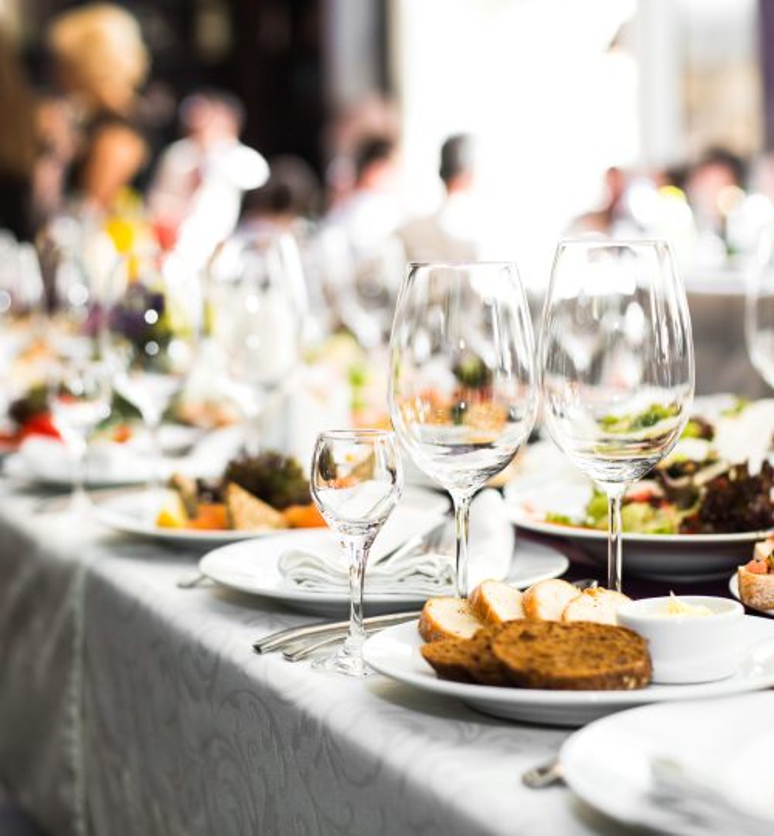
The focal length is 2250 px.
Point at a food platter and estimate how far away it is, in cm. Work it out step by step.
Location: (147, 507)
Endpoints: (101, 522), (445, 507)
Size in pixels = sqrt((445 - 101)^2 + (522 - 507)^2) = 344 px
True size: about 26.9 cm
Distance = focal length * true size / size in pixels = 2250 * 26.9 / 344 = 175.9 cm
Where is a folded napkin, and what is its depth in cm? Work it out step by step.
Location: (412, 562)
Endpoints: (285, 578), (511, 534)
Size in pixels = sqrt((511 - 285)^2 + (578 - 534)^2) = 230 px
True size: about 15.2 cm
Distance = focal length * true size / size in pixels = 2250 * 15.2 / 230 = 148.7 cm
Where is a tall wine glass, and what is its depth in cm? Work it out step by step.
Location: (616, 364)
Endpoints: (613, 243), (616, 587)
Size in pixels = sqrt((616 - 613)^2 + (587 - 243)^2) = 344 px
True size: about 20.4 cm
Distance = focal length * true size / size in pixels = 2250 * 20.4 / 344 = 133.4 cm
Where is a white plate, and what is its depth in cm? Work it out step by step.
Location: (271, 581)
Endpoints: (200, 568), (562, 572)
Size in pixels = sqrt((562 - 200)^2 + (572 - 568)^2) = 362 px
True size: about 24.7 cm
Distance = focal length * true size / size in pixels = 2250 * 24.7 / 362 = 153.5 cm
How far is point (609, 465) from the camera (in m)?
1.35
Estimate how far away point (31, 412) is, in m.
2.29
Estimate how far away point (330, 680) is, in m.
1.32
